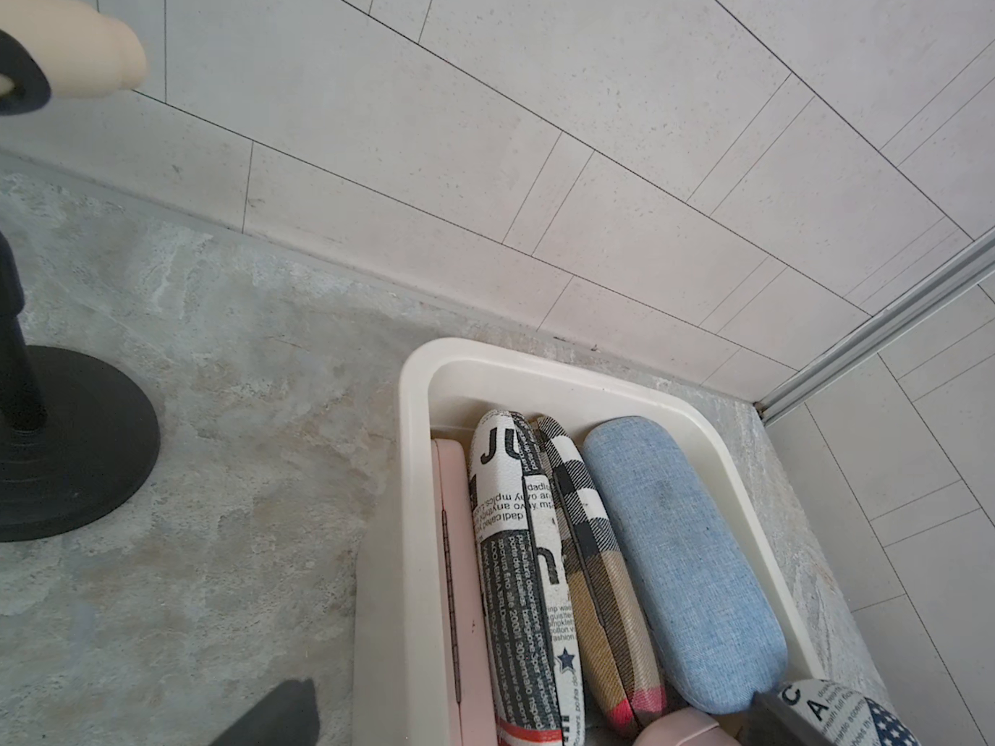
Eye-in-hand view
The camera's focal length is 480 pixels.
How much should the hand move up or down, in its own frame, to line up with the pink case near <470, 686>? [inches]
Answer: 4.0 inches down
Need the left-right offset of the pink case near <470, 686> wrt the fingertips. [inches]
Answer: 1.1 inches left
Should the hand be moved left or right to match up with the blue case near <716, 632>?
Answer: right
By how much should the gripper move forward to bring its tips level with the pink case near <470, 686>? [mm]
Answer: roughly 74 millimetres
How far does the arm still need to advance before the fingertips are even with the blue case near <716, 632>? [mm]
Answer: roughly 120 millimetres
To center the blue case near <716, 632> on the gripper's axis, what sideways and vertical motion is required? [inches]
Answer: 3.8 inches right; 4.8 inches down
